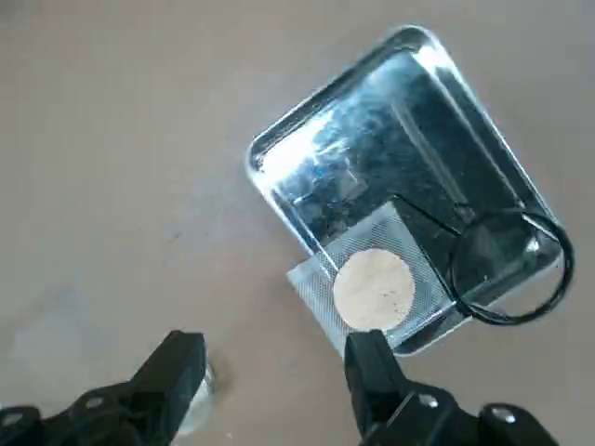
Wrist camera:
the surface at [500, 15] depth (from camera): 32 cm
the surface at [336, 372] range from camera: 39 cm
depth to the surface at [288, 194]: 36 cm
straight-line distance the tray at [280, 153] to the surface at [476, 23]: 21 cm
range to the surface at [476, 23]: 32 cm
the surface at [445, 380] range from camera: 38 cm
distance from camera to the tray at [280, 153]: 35 cm
